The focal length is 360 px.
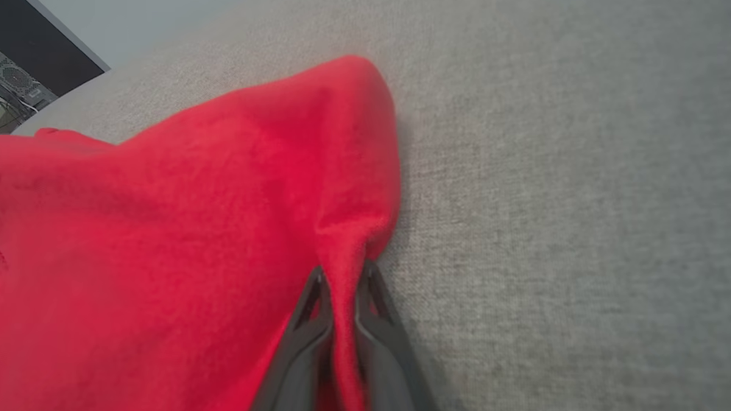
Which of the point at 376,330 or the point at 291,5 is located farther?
the point at 291,5

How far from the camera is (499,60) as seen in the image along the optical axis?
133mm

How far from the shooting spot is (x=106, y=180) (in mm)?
116

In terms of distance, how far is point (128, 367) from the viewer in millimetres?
97

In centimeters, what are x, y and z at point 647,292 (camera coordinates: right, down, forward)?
(5.9, 1.8, 7.7)

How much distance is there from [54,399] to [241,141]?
9.9 cm

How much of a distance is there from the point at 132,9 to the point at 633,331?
79.7 cm

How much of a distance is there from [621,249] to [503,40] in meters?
0.09

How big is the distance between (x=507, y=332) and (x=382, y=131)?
62mm

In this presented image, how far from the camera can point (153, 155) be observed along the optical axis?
115 millimetres

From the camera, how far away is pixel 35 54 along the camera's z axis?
1.09m

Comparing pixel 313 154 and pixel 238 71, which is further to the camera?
pixel 238 71

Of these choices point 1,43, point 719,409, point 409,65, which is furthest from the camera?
point 1,43

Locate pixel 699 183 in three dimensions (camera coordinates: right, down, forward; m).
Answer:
(0.075, -0.005, 0.085)

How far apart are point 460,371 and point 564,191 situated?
0.172ft

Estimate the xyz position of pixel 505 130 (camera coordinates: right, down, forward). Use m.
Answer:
(0.042, -0.022, 0.115)

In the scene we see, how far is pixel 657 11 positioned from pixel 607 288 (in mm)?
92

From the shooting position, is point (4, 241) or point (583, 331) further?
point (4, 241)

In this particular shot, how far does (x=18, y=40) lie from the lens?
41.19 inches

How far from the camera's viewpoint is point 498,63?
0.13 metres

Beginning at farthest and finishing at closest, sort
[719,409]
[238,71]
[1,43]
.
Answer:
[1,43], [238,71], [719,409]

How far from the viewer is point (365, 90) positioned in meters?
0.10

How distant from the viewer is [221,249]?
105 mm
